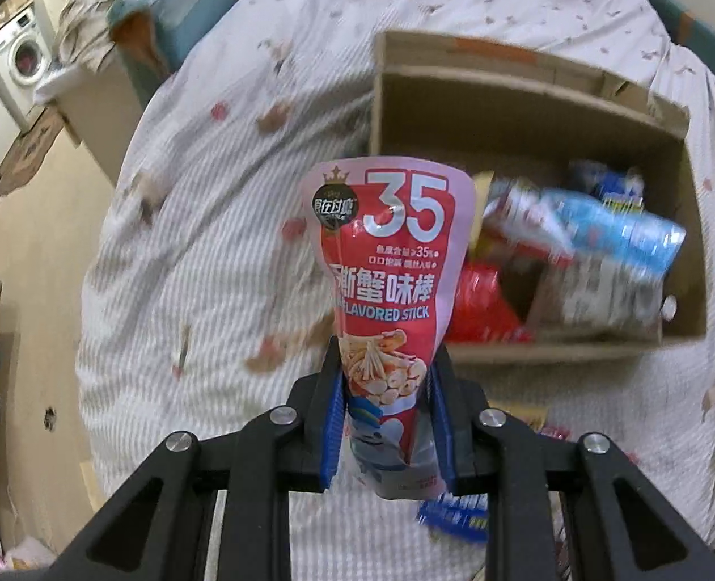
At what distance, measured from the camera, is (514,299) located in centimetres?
27.6

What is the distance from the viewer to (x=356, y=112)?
1.225ft

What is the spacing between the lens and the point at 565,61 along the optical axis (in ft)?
0.99

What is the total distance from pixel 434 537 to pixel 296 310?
211 millimetres

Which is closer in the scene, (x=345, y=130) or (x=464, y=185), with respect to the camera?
(x=464, y=185)

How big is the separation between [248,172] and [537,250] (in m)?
0.28

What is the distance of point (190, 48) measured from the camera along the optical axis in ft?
1.10

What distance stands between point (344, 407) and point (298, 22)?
1.947 ft

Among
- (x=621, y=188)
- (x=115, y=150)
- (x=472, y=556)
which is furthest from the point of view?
(x=115, y=150)

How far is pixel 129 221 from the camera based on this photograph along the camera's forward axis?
287mm

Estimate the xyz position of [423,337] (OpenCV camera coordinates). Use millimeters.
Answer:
(18, 13, 95)

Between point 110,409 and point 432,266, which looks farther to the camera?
point 110,409

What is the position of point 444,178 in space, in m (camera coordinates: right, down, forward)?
(0.023, -0.030, 0.087)

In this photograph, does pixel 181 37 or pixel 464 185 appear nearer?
pixel 464 185

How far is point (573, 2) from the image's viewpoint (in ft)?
2.02

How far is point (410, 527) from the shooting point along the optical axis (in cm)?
20.9

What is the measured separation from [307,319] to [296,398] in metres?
0.19

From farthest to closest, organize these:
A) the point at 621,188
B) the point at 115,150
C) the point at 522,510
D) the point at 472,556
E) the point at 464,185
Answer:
1. the point at 115,150
2. the point at 621,188
3. the point at 472,556
4. the point at 464,185
5. the point at 522,510

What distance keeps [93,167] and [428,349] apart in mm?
1690

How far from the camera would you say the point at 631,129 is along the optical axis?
0.20 metres

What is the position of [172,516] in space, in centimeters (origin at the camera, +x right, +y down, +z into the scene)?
(-3.6, 4.3, 4.9)

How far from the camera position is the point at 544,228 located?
0.21 m

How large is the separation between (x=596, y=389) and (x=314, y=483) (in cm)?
27.8
